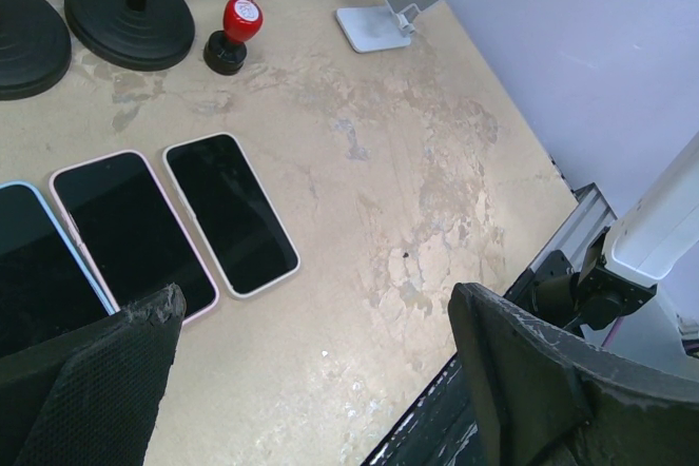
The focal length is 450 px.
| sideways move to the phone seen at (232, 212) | left 0.097 m |
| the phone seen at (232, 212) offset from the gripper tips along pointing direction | 0.196 m |
